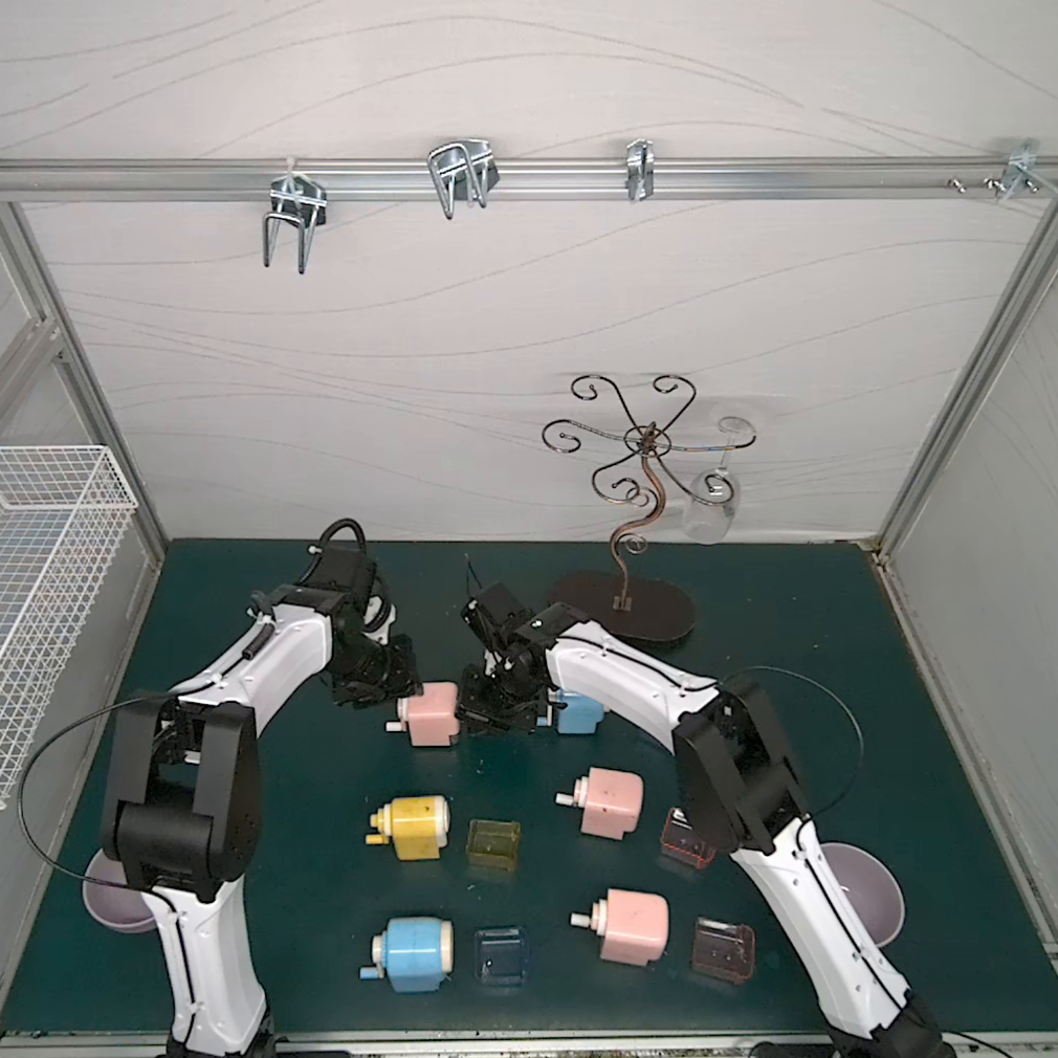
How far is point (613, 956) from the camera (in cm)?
81.0
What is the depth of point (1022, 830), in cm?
97.8
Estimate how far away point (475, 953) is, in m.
0.819
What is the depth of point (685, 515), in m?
1.027
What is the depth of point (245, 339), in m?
0.999
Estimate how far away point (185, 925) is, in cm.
56.2
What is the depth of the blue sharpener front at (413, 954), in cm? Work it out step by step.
Actual span: about 8.4 cm
Endpoints: (371, 954), (455, 954)
Apparent span = 455 - 371 = 84 px
Focal length: about 770 px
Depth = focal length * actual span / apparent span = 770 * 8.4 / 84 = 77.0 cm
